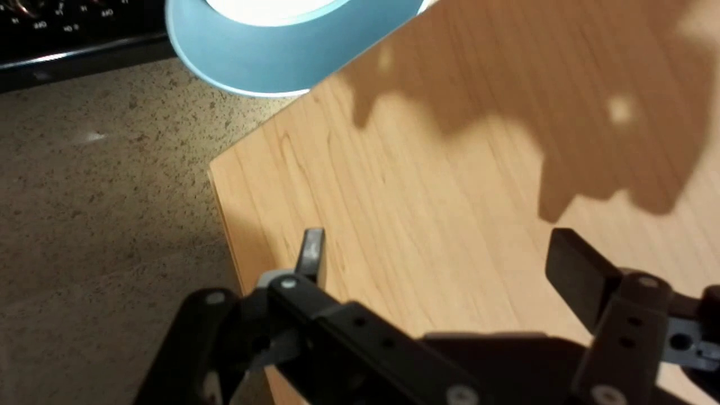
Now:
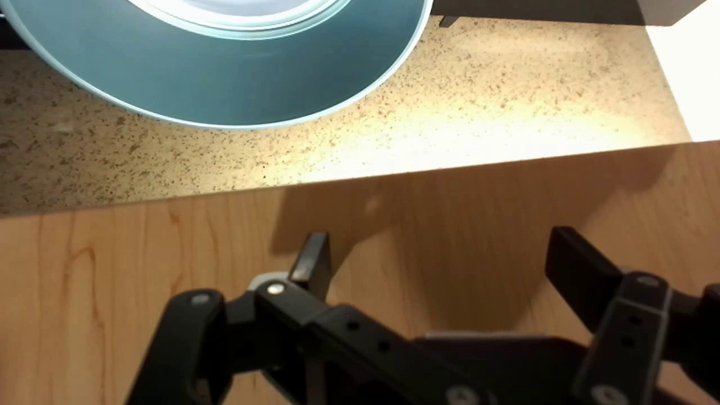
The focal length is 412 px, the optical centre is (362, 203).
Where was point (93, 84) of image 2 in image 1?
[225, 76]
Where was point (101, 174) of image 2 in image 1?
[211, 147]
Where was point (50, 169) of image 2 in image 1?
[175, 150]
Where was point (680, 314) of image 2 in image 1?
on the gripper
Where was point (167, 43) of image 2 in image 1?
[251, 37]
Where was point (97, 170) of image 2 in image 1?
[207, 144]
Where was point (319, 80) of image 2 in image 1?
[360, 43]
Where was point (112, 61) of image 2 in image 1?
[228, 58]
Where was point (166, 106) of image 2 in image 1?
[267, 83]
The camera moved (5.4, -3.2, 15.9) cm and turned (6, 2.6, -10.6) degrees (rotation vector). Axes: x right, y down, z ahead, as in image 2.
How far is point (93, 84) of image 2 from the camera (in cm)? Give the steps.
Same point in image 1: (225, 76)
Lens distortion: small
With the camera's turn undone = (225, 76) rotated by (-6, -2.6, 10.6) degrees = (230, 96)
Parallax in x = 230 - 93 = 137 px
Pixels from centre = 230 - 362 = -132 px
Depth = (focal length · move right - pixels from centre · move ahead) / parallax = (412 · 5.4 - (-132) · 15.9) / 137 = (2224.8 - (-2098.8)) / 137 = 4323.6 / 137 = 31.6 cm
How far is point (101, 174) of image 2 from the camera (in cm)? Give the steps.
Same point in image 1: (211, 147)
Lens distortion: small
With the camera's turn undone = (211, 147) rotated by (-6, -2.6, 10.6) degrees = (201, 161)
Parallax in x = 201 - 101 = 100 px
Pixels from centre = 201 - 362 = -161 px
Depth = (focal length · move right - pixels from centre · move ahead) / parallax = (412 · 5.4 - (-161) · 15.9) / 100 = (2224.8 - (-2559.9)) / 100 = 4784.7 / 100 = 47.8 cm
